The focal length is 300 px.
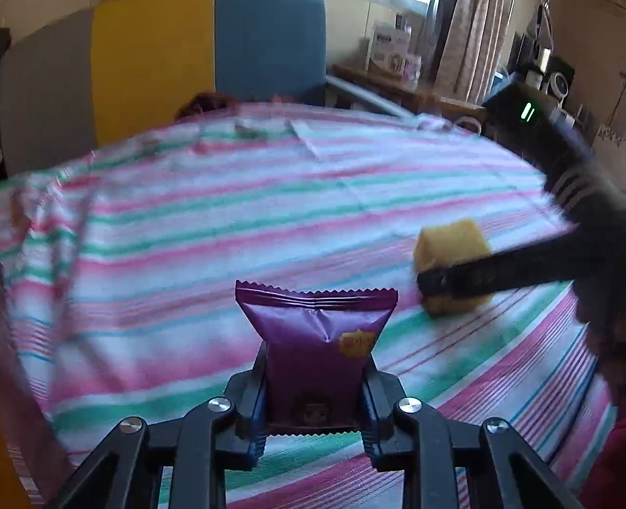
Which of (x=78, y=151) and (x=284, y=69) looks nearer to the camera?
(x=78, y=151)

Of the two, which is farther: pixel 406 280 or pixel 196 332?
pixel 406 280

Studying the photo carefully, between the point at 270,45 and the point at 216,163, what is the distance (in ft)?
2.271

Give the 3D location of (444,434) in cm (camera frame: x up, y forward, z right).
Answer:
(-4.5, 5.9, 3.3)

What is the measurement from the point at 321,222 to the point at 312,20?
89.8 cm

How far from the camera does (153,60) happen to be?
62.1 centimetres

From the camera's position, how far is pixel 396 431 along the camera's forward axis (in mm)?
67

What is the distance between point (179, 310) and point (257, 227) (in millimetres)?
101

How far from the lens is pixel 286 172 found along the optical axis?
1.064 ft

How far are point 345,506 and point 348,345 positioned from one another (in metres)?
0.090

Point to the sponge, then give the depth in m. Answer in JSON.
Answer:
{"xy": [453, 247], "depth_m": 0.206}

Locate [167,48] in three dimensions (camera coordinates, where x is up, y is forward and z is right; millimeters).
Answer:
(597, 620, -414)

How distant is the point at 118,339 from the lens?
0.481 ft

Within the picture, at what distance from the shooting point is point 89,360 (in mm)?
129

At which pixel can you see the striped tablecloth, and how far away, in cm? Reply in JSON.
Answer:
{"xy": [224, 222], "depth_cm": 24.6}

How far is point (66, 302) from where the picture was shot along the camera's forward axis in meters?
0.152

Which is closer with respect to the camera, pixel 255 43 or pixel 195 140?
pixel 195 140

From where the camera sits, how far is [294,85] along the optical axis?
2.791 feet

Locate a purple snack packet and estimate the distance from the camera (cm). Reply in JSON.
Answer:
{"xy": [315, 348], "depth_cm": 8.6}

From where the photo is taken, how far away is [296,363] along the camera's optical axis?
86 millimetres
